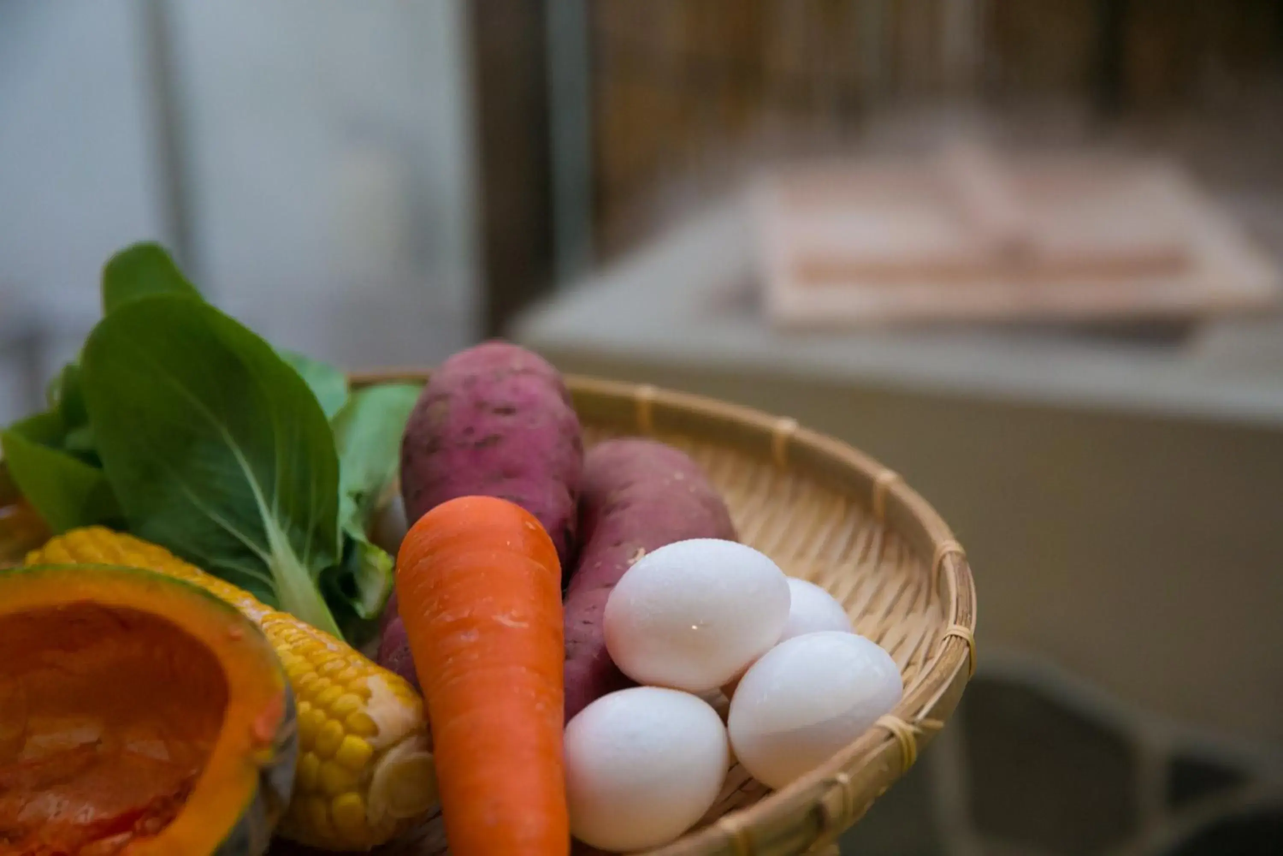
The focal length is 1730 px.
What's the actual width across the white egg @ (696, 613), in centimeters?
I'd estimate 4.5 centimeters.
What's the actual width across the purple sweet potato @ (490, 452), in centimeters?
I'd estimate 6.4 centimeters.
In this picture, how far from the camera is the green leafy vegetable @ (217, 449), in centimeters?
Depth: 61.9 centimeters.
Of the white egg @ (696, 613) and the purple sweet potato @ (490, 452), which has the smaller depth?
Pretty sure it's the white egg.
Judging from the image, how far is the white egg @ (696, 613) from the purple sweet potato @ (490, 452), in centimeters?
Just about 11.8 centimeters.
